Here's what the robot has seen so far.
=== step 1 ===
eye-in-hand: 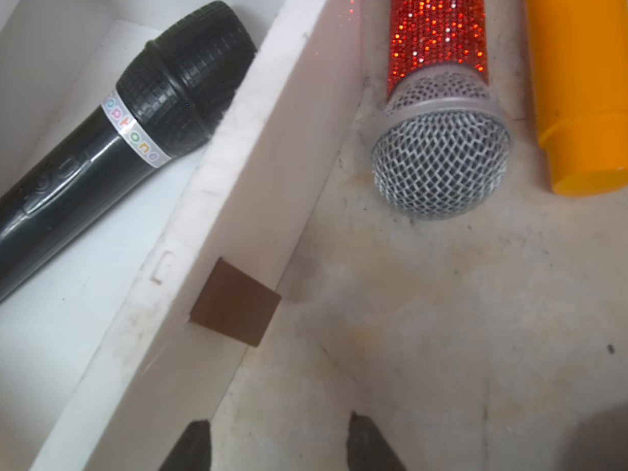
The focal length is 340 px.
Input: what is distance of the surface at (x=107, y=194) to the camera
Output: Roughly 0.163 m.
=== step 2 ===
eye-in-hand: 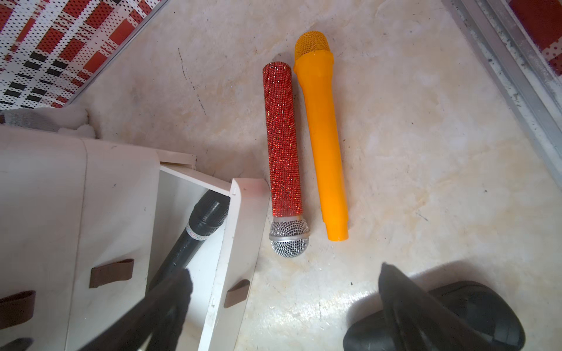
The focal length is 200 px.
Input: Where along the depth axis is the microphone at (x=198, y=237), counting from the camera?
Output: Roughly 0.285 m.
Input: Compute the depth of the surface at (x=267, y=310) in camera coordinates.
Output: Roughly 0.287 m.
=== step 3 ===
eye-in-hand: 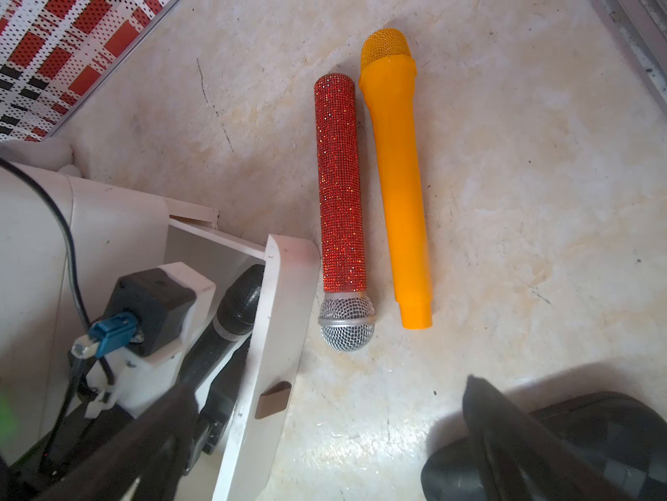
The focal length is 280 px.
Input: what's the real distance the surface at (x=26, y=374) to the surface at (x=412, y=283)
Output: Roughly 0.283 m.
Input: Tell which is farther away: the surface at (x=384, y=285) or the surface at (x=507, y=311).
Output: The surface at (x=384, y=285).
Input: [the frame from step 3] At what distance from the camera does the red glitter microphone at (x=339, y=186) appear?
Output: Roughly 0.254 m.
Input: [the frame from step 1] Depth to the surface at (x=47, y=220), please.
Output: Roughly 0.154 m.
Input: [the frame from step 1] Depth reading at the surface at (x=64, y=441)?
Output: Roughly 0.066 m.
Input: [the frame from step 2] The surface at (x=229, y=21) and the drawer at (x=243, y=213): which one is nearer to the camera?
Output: The drawer at (x=243, y=213).
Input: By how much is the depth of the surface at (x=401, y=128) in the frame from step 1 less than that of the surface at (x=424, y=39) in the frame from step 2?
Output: 0.097 m.
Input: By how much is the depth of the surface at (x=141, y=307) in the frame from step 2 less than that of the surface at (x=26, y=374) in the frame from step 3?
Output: 0.118 m.
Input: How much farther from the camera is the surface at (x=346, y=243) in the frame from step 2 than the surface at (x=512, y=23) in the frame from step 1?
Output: 0.060 m.
